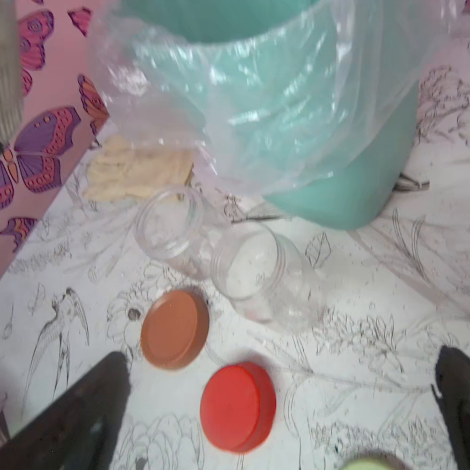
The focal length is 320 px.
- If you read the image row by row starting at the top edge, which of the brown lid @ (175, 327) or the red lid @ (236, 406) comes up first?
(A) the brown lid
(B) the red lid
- A
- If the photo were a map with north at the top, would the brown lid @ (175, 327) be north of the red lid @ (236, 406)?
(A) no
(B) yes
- B
